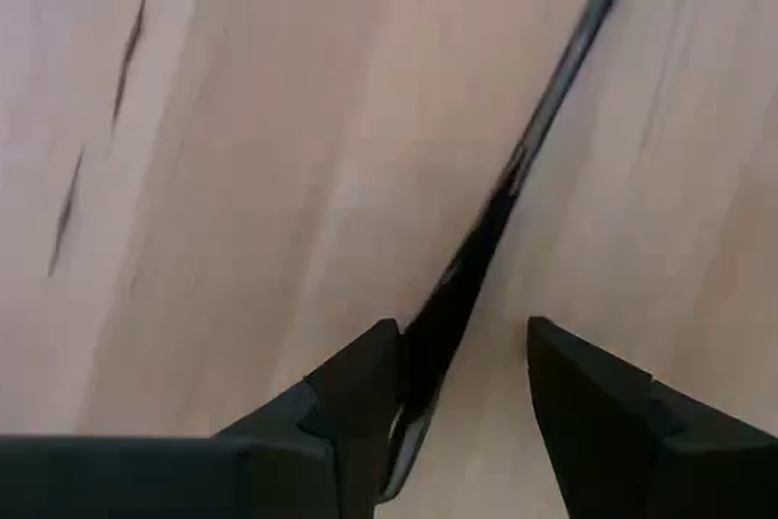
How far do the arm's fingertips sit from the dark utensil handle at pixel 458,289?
My estimate: 17 millimeters.
